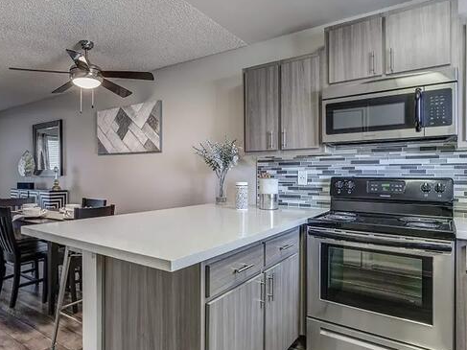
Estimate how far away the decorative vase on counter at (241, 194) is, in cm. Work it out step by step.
Endpoints: (242, 181), (242, 209)
True size ≈ 22.2 cm
Apparent size = 209 − 181 = 28 px
Focal length ≈ 320 px
Distance from the camera = focal length × true size / apparent size = 320 × 22.2 / 28 = 253.7 cm
